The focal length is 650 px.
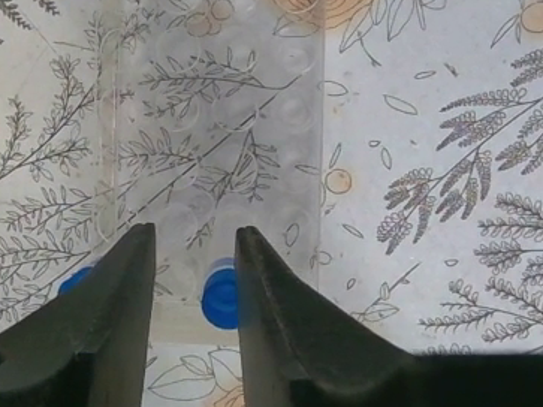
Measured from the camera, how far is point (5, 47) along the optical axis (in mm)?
239

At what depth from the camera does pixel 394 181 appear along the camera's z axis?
9.30 inches

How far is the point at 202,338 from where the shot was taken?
9.61 inches

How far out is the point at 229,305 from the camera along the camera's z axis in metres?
0.155

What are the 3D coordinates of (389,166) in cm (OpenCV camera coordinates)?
(4.2, -1.3, 23.6)

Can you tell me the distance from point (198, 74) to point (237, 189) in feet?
0.148

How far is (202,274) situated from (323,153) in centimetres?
6.3

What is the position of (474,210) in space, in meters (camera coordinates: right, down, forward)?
(0.071, 0.002, 0.236)

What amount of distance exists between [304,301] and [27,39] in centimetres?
18.7

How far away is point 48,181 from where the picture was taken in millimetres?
242

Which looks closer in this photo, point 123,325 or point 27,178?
point 123,325

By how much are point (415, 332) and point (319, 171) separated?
6.7 cm

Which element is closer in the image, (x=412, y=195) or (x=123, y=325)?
(x=123, y=325)

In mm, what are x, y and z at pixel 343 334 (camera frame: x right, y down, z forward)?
(9, 17, 89)

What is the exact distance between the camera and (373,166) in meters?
0.236

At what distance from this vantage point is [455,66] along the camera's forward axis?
232 millimetres

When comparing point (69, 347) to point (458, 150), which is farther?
point (458, 150)

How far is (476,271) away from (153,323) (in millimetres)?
119

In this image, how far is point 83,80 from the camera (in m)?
0.238

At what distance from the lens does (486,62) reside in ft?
0.759
